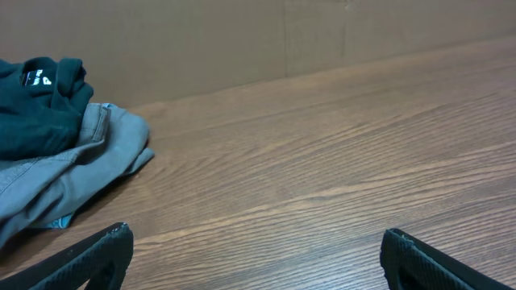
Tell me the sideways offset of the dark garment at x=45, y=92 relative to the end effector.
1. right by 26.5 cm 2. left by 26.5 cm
2. left by 26.5 cm
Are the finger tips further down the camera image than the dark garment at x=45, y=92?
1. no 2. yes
2. yes
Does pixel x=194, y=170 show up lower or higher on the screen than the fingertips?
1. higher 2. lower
1. higher
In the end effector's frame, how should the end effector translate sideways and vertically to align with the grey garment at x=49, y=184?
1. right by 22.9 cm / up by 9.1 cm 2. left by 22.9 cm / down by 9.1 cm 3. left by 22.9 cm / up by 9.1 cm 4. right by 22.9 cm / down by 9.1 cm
2. left by 22.9 cm / down by 9.1 cm
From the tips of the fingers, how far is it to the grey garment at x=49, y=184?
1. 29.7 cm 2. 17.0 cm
1. 29.7 cm
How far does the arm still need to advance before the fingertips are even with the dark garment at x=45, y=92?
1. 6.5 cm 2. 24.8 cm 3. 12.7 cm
2. 24.8 cm
